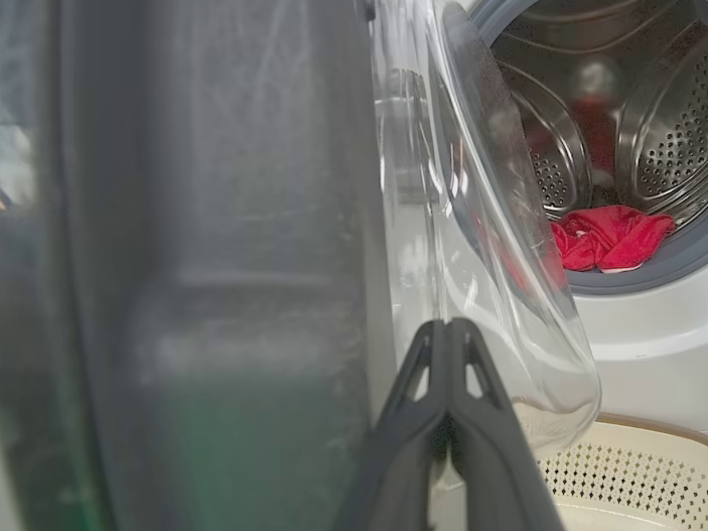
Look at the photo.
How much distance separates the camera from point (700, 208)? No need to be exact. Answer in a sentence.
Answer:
The estimated depth of point (700, 208) from the camera is 44 centimeters.
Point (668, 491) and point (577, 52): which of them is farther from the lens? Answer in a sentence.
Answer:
From the camera's viewpoint, the farther of point (668, 491) and point (577, 52) is point (577, 52).
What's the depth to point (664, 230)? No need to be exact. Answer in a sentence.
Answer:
In this image, the depth of point (664, 230) is roughly 48 centimeters.
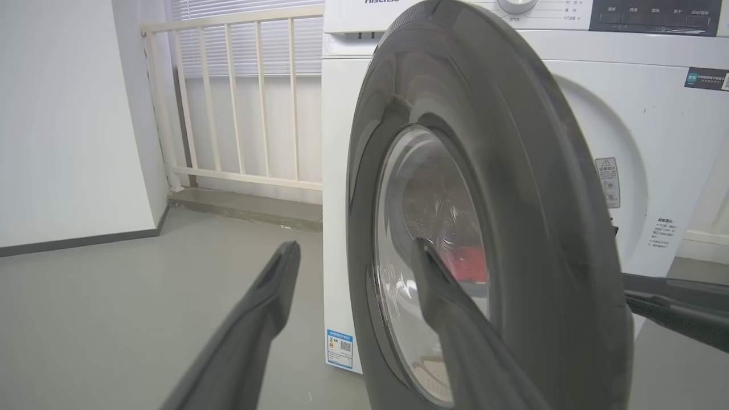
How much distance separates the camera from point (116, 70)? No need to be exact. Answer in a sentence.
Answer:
The estimated depth of point (116, 70) from the camera is 115 centimeters.
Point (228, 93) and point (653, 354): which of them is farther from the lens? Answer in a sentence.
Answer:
From the camera's viewpoint, the farther of point (228, 93) and point (653, 354) is point (228, 93).
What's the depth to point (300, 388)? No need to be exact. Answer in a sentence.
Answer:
In this image, the depth of point (300, 388) is roughly 66 centimeters.
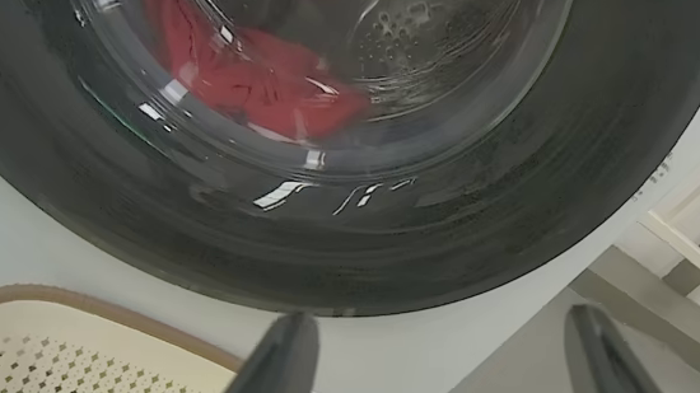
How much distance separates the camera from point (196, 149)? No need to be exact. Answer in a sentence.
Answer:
The estimated depth of point (196, 149) from the camera is 44 centimeters.
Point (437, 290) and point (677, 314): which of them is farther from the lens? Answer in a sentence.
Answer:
From the camera's viewpoint, the farther of point (437, 290) and point (677, 314) is point (677, 314).
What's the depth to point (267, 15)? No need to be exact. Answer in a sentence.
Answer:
In this image, the depth of point (267, 15) is roughly 47 centimeters.
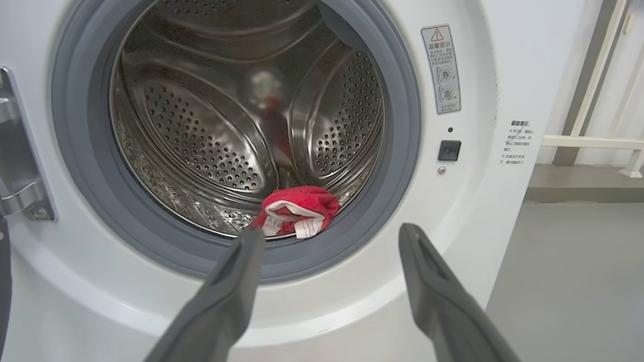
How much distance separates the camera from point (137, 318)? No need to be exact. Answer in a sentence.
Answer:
The estimated depth of point (137, 318) from the camera is 37 centimeters.
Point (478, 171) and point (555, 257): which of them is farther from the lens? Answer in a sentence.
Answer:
From the camera's viewpoint, the farther of point (478, 171) and point (555, 257) is point (555, 257).
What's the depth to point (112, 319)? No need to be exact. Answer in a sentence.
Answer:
In this image, the depth of point (112, 319) is roughly 36 centimeters.
